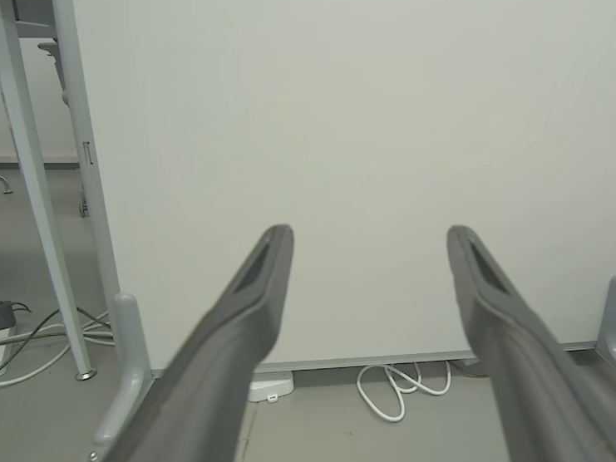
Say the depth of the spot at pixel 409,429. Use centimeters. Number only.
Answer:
74.1
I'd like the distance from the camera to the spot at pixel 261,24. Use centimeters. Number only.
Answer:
60.7
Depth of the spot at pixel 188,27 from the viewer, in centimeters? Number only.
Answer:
61.7
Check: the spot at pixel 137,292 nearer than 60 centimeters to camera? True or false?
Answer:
False.
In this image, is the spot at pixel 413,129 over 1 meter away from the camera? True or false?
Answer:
False.
